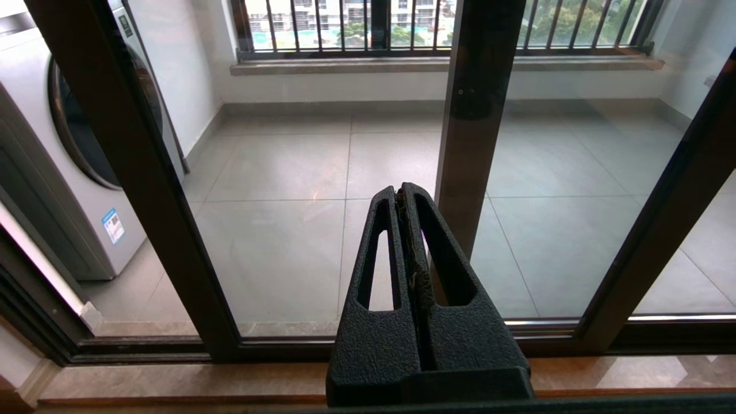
### Check whether the spot at pixel [211, 286] lies at a greater depth than the spot at pixel [453, 210].
yes

### Let me know the depth of the spot at pixel [123, 69]. Answer in centimeters.
45.6

